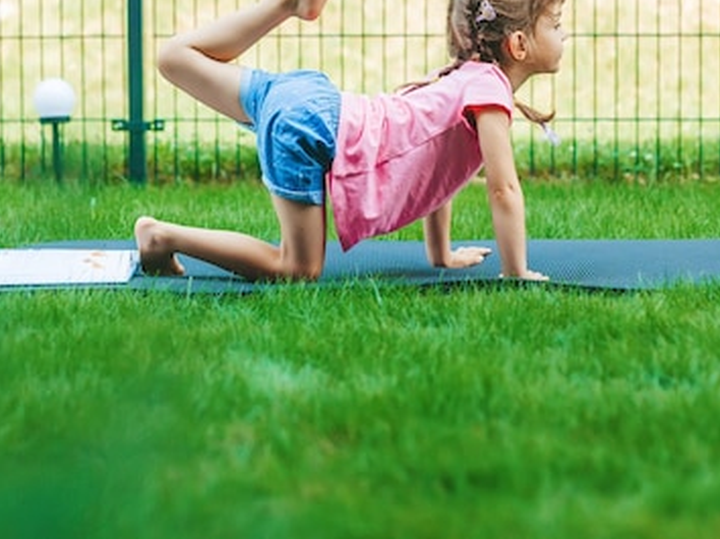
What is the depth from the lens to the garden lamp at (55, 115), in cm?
474.6
